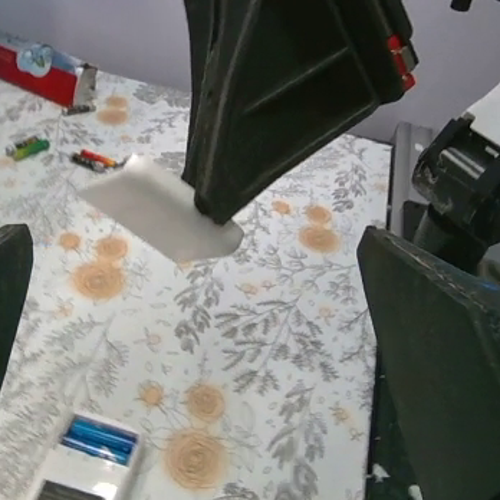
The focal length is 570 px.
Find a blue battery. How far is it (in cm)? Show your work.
Pixel: (86, 431)
Opposite edges: (70, 426), (134, 445)
Span in the image = sqrt((134 - 70)^2 + (445 - 426)^2) = 67 px
Real span ≈ 4.2 cm
Depth = focal length * real span / span in the image = 570 * 4.2 / 67 = 35.7 cm
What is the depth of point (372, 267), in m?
0.14
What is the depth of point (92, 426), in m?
0.36
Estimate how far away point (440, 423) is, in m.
0.10
